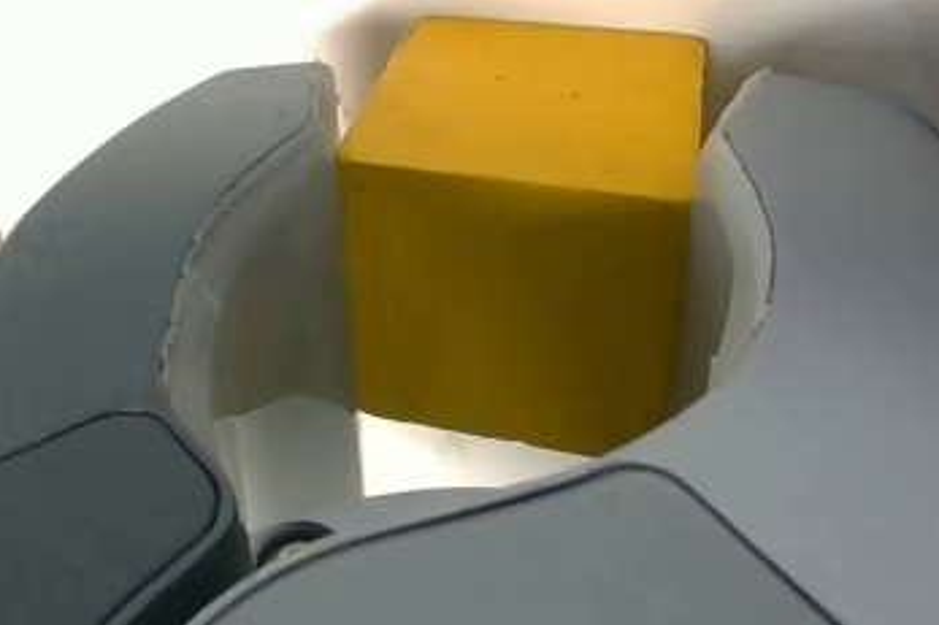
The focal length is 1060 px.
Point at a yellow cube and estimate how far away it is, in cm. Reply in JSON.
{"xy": [520, 252], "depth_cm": 11.3}
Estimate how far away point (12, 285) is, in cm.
8.8
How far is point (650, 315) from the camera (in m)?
0.111
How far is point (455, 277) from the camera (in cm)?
11.7
